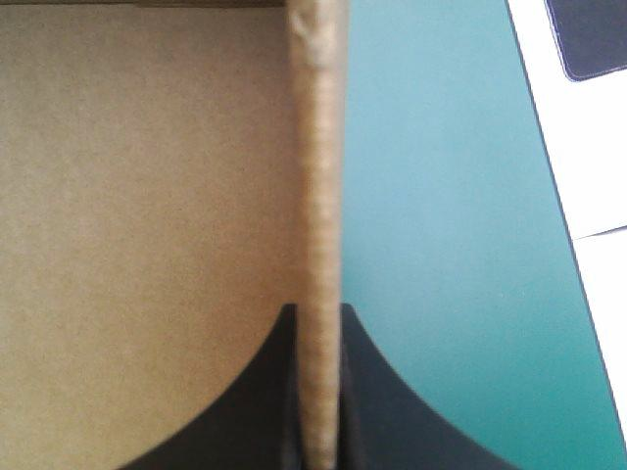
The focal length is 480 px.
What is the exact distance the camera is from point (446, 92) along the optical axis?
0.26 metres

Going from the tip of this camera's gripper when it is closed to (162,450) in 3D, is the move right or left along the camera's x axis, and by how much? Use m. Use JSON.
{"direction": "left", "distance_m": 0.020}

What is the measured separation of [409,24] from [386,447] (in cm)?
24.4

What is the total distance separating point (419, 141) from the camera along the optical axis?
262mm

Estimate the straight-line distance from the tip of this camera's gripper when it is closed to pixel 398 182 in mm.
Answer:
153

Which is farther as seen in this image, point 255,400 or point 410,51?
point 410,51

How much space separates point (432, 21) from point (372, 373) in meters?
0.23

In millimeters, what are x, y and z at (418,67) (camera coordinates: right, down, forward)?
(58, -79, 264)

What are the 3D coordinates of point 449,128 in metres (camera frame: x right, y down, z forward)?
(0.074, -0.045, 0.263)

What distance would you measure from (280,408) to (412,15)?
242 millimetres

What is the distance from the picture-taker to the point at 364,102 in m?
0.26

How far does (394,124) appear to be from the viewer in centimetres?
26.2

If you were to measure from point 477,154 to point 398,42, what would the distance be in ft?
0.24

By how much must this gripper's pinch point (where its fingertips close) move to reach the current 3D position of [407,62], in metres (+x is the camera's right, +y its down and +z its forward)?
(0.050, -0.114, 0.141)

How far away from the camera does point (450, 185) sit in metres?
0.26

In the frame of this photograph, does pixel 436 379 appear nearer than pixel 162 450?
No

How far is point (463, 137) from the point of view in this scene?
0.862ft

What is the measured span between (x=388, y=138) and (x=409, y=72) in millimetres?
38

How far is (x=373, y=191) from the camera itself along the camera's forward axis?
0.853 ft

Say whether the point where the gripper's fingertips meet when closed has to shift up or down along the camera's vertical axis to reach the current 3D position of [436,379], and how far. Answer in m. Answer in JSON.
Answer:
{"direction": "down", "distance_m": 0.056}

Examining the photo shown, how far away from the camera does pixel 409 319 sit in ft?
0.84

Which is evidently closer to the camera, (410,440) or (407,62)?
(410,440)

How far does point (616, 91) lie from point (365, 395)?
27.5cm

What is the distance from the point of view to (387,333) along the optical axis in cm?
25.7

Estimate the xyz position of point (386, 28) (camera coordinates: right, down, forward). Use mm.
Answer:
(40, -100, 264)
